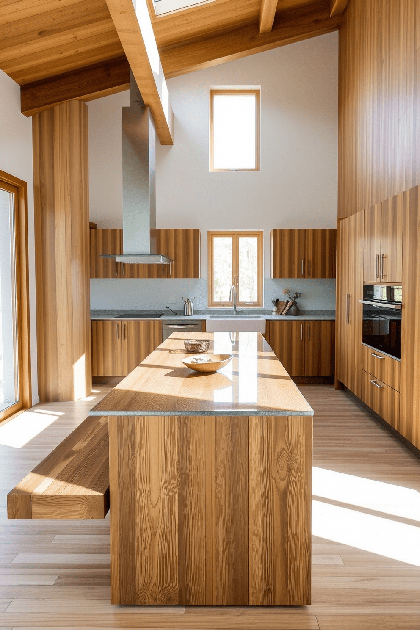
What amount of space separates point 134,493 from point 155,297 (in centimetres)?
478

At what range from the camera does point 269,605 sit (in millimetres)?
1877

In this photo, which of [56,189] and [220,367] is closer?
[220,367]

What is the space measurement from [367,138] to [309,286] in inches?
85.2

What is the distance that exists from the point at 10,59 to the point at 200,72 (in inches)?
113

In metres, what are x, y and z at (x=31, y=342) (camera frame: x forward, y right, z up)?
(4.89, -1.90, -0.29)

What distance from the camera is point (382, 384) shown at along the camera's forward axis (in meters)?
4.04

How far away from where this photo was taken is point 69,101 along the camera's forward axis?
16.1ft

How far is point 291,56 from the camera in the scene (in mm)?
6234

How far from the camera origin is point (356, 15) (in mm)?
5199

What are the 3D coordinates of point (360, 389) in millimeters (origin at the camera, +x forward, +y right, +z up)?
(4703, 1534, -759)

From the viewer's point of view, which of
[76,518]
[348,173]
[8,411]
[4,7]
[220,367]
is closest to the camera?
[76,518]

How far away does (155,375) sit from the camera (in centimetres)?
239

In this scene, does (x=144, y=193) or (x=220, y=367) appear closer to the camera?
(x=220, y=367)

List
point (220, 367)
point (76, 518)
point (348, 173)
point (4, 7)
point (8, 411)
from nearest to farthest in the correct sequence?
point (76, 518)
point (220, 367)
point (4, 7)
point (8, 411)
point (348, 173)

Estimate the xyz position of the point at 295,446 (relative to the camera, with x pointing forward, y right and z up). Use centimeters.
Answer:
(180, 33, -51)

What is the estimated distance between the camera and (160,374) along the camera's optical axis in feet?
7.96

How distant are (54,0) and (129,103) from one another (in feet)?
9.67

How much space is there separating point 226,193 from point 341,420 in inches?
137

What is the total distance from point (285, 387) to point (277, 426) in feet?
1.14

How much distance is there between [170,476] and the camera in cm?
184

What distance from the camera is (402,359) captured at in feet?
11.8
